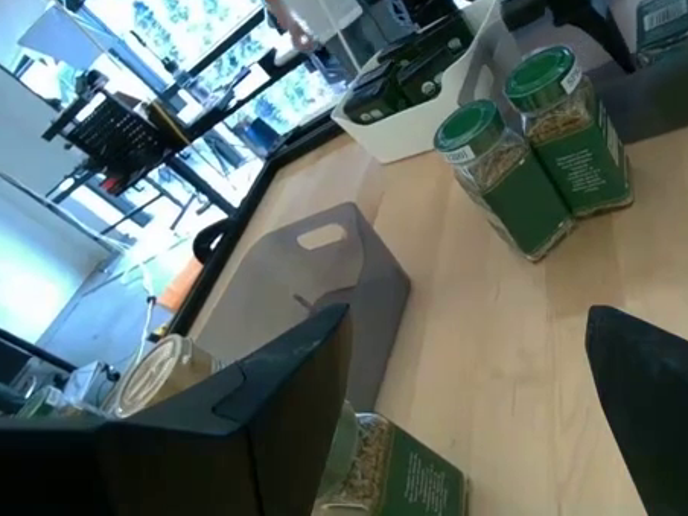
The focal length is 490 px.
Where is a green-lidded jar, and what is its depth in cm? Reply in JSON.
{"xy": [500, 174], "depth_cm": 29.6}
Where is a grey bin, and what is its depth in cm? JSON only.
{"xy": [294, 277], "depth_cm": 45.6}
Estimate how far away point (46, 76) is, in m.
2.716
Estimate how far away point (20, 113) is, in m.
2.613
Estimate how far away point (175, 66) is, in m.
3.069
